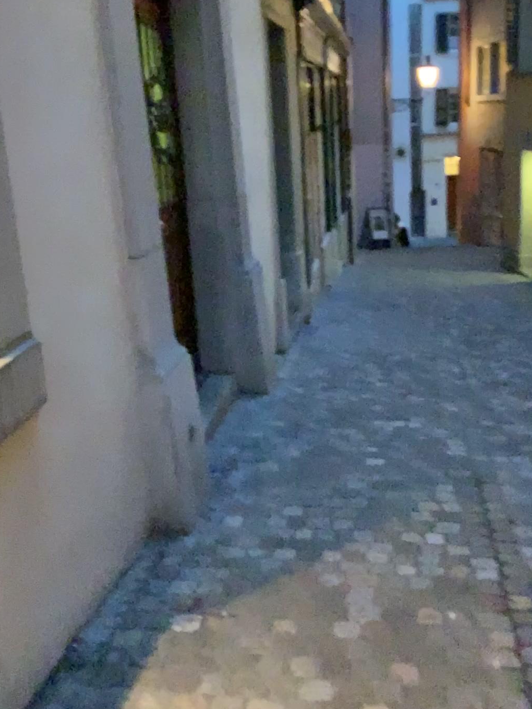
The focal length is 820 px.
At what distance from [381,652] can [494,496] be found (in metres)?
1.33

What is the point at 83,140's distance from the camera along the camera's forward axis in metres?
2.61

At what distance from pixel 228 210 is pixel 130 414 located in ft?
6.85

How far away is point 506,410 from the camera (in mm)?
4732

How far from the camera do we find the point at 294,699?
7.21 feet

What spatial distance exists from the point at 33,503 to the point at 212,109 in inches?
121

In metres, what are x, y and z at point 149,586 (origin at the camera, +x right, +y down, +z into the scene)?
(-0.39, 0.78, 2.82)

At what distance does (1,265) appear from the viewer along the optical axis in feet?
6.80

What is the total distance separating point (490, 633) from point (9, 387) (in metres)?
1.56

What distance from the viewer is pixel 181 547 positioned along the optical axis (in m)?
3.12

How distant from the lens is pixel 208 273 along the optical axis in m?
4.94

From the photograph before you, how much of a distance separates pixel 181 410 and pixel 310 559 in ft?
2.58

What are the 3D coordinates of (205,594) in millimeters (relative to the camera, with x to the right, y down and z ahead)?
(-200, 787, 2765)

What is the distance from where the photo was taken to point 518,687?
7.29 ft

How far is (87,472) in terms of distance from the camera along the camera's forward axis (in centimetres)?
264

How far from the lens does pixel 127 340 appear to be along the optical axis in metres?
3.03

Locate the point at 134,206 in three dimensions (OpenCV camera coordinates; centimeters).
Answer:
(-49, -55, 305)
